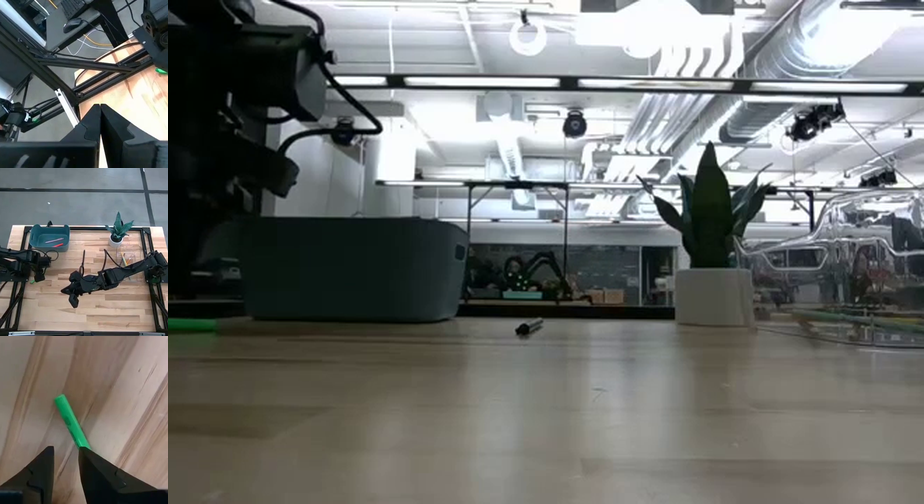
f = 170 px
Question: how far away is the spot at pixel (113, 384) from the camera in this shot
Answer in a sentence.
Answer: The spot at pixel (113, 384) sits 13.6cm from the camera.

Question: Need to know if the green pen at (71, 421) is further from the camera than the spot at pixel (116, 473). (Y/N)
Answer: Y

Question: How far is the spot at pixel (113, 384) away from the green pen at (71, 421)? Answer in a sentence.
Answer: From the spot at pixel (113, 384) to the green pen at (71, 421) it is 4.3cm.

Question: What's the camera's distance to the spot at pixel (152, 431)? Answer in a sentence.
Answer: From the viewpoint of this photo, the spot at pixel (152, 431) is 15.4cm away.

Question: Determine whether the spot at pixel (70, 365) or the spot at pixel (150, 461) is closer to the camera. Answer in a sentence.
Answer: Of the spot at pixel (70, 365) and the spot at pixel (150, 461), the one in front from the camera's view is the spot at pixel (70, 365).

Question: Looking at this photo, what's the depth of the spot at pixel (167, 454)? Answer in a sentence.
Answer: The camera's distance to the spot at pixel (167, 454) comes out to 16.3cm.

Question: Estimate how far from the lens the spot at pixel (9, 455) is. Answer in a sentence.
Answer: The spot at pixel (9, 455) lies at roughly 14.3cm from the camera.

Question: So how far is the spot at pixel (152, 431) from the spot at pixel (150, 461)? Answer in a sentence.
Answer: Taking depth into account, the spot at pixel (152, 431) and the spot at pixel (150, 461) are 2.9cm apart.

